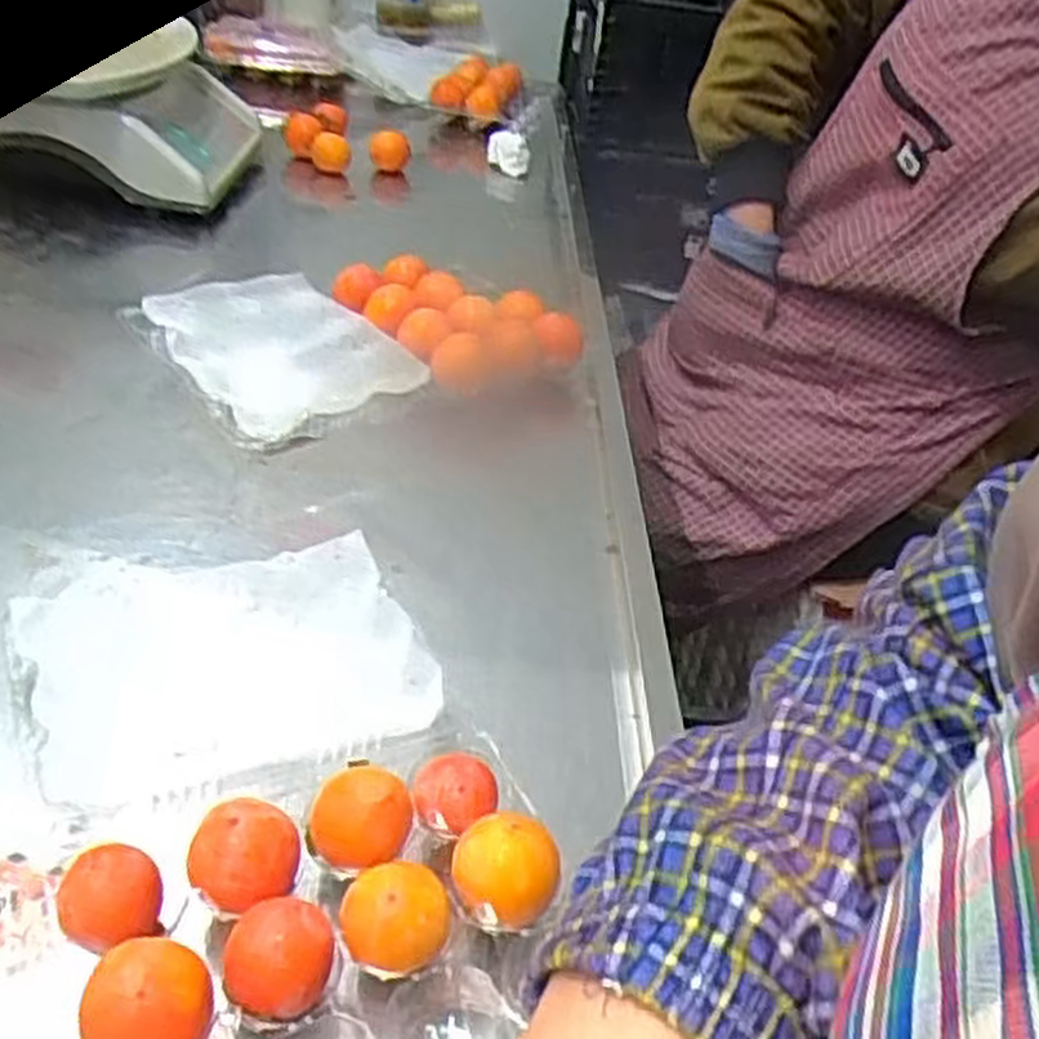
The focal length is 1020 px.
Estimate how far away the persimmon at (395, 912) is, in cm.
38.1
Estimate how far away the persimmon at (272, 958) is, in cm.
37.0
